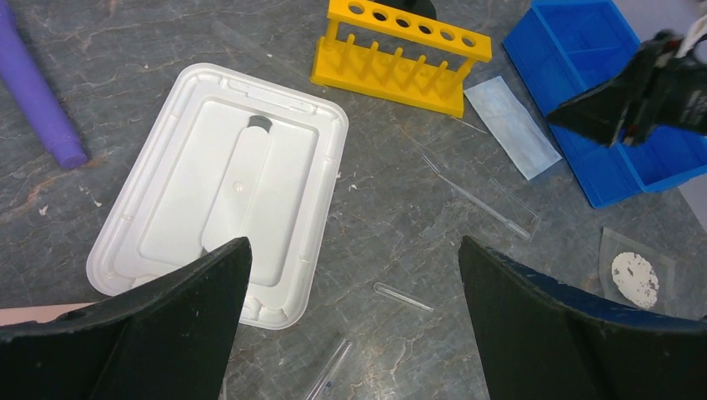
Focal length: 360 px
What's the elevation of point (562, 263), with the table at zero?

0.0 inches.

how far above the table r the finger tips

10.8 inches.

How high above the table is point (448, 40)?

3.2 inches.

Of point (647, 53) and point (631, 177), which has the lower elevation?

Point (631, 177).

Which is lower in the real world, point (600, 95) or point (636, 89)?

Point (600, 95).

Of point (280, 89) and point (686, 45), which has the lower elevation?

Point (280, 89).

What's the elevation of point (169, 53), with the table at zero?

0.0 inches.

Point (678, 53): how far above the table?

10.0 inches.

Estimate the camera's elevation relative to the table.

16.3 inches.

